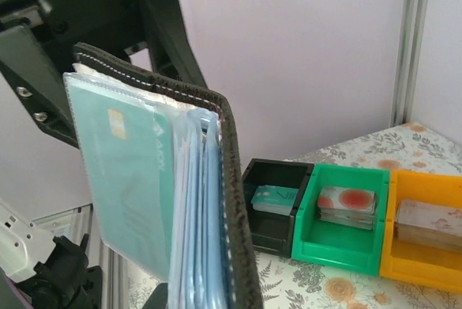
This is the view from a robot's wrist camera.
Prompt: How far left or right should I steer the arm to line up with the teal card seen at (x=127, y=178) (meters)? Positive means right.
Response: -0.028

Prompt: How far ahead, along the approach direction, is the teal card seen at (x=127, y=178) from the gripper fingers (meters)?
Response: 0.036

